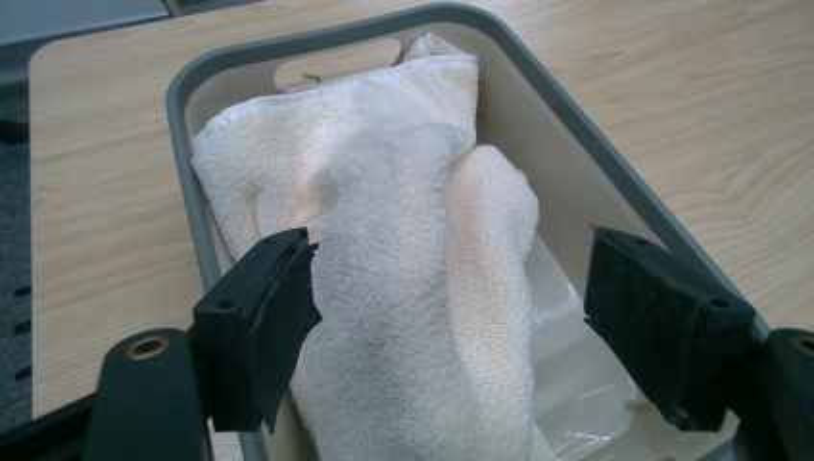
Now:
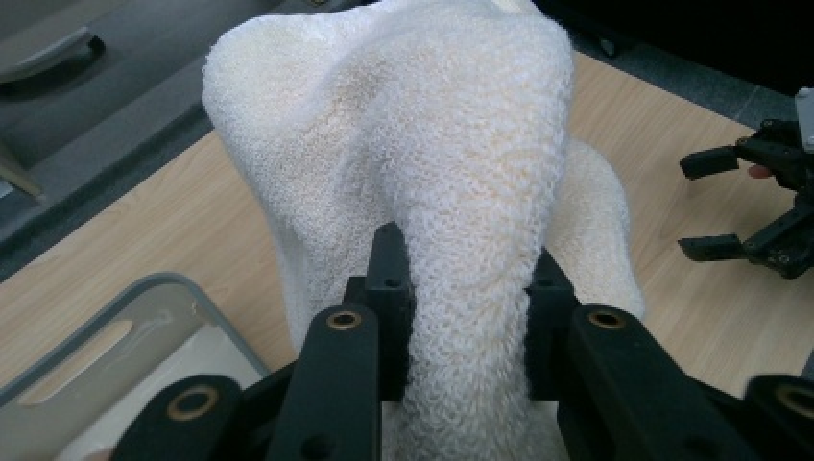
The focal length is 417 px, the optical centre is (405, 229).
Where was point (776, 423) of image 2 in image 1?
on the gripper
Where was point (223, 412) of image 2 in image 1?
on the gripper
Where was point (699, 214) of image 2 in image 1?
out of view
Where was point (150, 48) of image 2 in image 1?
out of view
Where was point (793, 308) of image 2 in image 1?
out of view
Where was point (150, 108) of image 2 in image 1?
out of view
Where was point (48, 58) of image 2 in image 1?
out of view
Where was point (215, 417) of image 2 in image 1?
on the gripper
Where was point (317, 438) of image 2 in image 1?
on the gripper
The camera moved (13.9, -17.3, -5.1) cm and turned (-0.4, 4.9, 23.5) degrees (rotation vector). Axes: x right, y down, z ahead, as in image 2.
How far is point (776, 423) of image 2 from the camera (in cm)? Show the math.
Match in image 1: it moves with the camera, so can't triangulate
Depth ~ 5.5 cm
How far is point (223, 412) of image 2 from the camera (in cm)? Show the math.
Match in image 1: it moves with the camera, so can't triangulate
Depth ~ 5.6 cm
